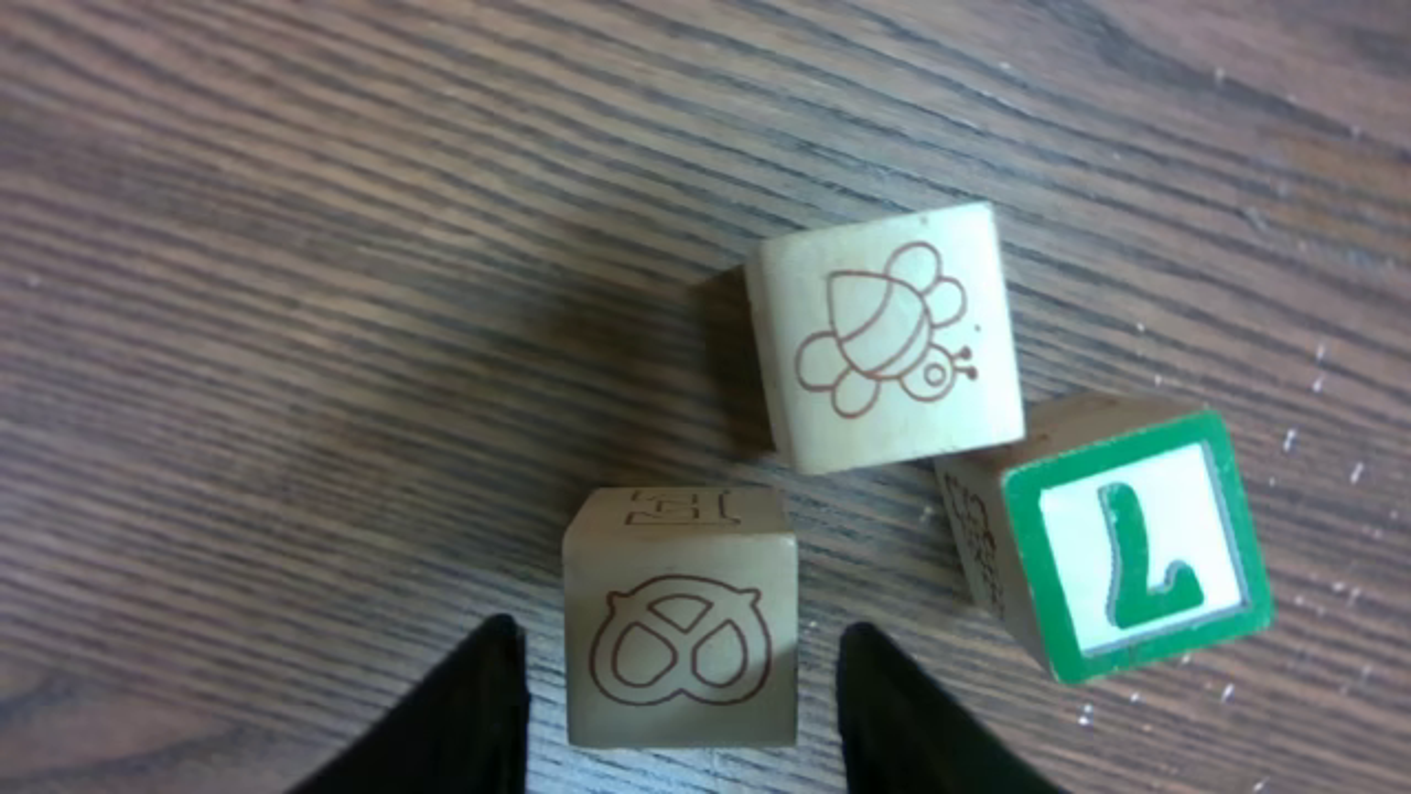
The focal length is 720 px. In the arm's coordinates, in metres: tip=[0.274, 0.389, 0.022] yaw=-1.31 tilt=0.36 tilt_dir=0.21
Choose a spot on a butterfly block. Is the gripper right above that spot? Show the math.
Butterfly block: at (677, 552)
Going straight down, the gripper lands at: (697, 656)
Error right in the picture ≈ -0.002 m
Error up in the picture ≈ 0.016 m
Picture right, in the arm's axes = (cos(yaw), sin(yaw)) = (cos(-1.31), sin(-1.31)) = (0.258, -0.966)
Picture up, in the arm's axes = (-sin(yaw), cos(yaw)) = (0.966, 0.258)
Move = error right × picture right + error up × picture up = -0.002 × (0.258, -0.966) + 0.016 × (0.966, 0.258) = (0.015, 0.006) m
Target = tip + move = (0.274, 0.389) + (0.015, 0.006) = (0.289, 0.395) m
Distance to move = √(0.015² + 0.006²) = 0.016 m
Lined up (within 0.02 m)? 0.016 < 0.02, so yes
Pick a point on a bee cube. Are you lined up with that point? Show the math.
Bee cube: at (885, 338)
Going straight down, the gripper lands at: (697, 656)
Error right in the picture ≈ 0.022 m
Error up in the picture ≈ 0.042 m
Picture right, in the arm's axes = (cos(yaw), sin(yaw)) = (cos(-1.31), sin(-1.31)) = (0.258, -0.966)
Picture up, in the arm's axes = (-sin(yaw), cos(yaw)) = (0.966, 0.258)
Move = error right × picture right + error up × picture up = 0.022 × (0.258, -0.966) + 0.042 × (0.966, 0.258) = (0.046, -0.010) m
Target = tip + move = (0.274, 0.389) + (0.046, -0.010) = (0.320, 0.379) m
Distance to move = √(0.046² + (-0.010)²) = 0.047 m
Lined up (within 0.02 m)? 0.047 ≥ 0.02, so no
